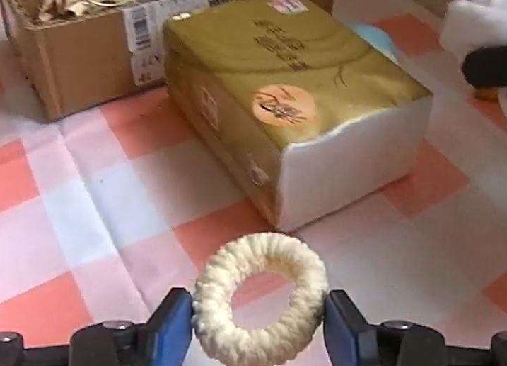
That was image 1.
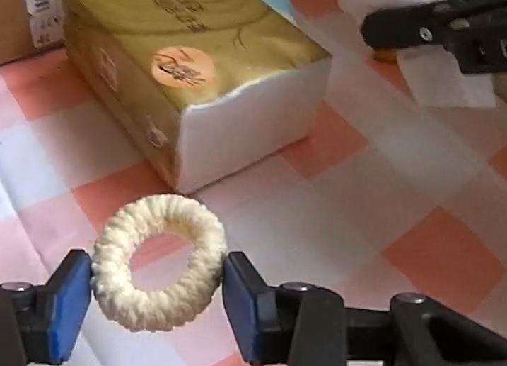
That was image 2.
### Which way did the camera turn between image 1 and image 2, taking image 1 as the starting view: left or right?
Right.

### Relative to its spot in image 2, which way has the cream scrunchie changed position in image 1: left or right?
Right.

